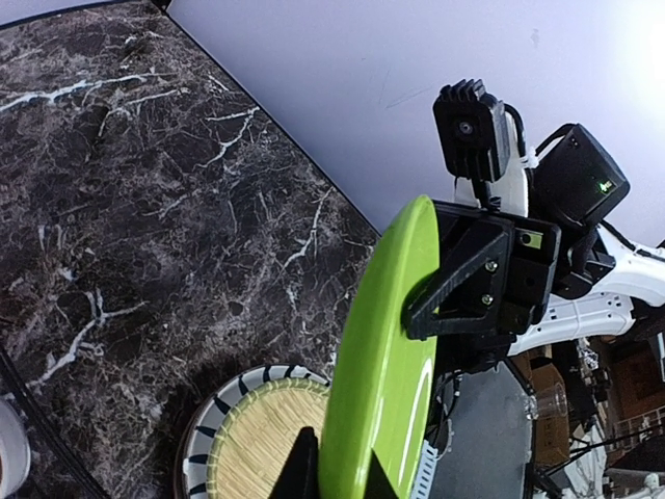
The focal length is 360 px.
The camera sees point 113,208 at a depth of 0.300 m.
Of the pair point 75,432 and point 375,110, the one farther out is point 375,110.
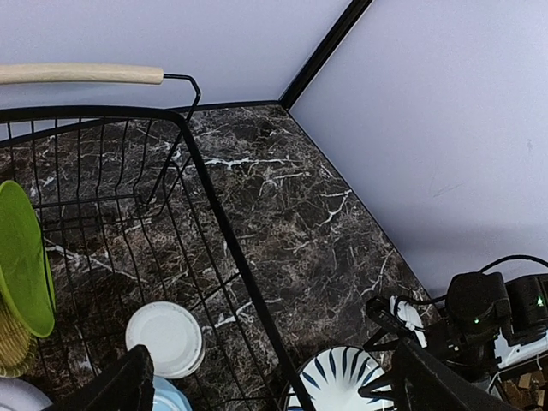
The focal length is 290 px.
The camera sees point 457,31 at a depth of 0.460 m.
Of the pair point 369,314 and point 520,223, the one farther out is point 520,223.
